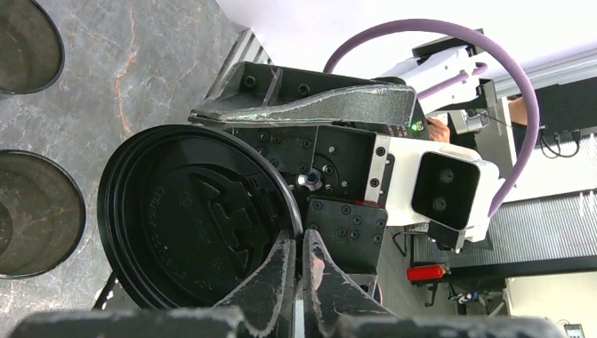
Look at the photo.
From where the camera is, is pixel <504, 279> the more distant one compared to pixel <185, 140>?
A: No B: Yes
-> B
How far do you reckon pixel <342, 69> is from pixel <556, 103>?
A: 0.84 metres B: 2.46 metres C: 1.44 metres D: 0.49 metres
-> D
How far is pixel <35, 328> located from pixel <504, 279>?
A: 8.52 metres B: 4.43 metres
-> B
How far is pixel <35, 328> from me, looking through this camera?
A: 0.03 metres B: 0.05 metres C: 0.09 metres D: 0.02 metres
-> A
